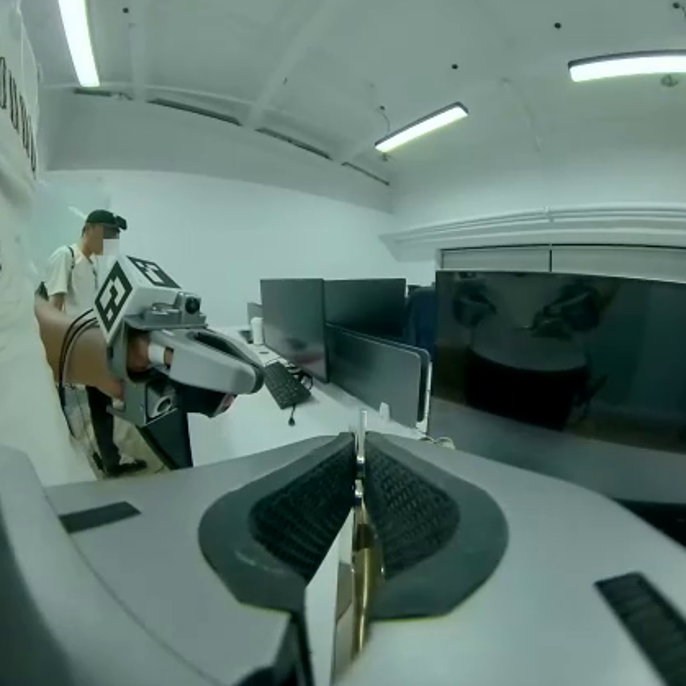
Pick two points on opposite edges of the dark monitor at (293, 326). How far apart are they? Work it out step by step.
True size: about 35.7 cm
Opposite edges: (291, 280), (296, 365)
Size in pixels = sqrt((296 - 291)^2 + (365 - 280)^2) = 85 px
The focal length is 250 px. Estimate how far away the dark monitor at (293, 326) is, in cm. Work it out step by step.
Depth = focal length * true size / size in pixels = 250 * 35.7 / 85 = 105.0 cm
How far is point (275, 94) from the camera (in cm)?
239.7
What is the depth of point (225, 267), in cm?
278.7
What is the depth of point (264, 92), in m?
2.216
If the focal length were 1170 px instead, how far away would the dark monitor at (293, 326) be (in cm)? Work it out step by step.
Depth = focal length * true size / size in pixels = 1170 * 35.7 / 85 = 491.4 cm
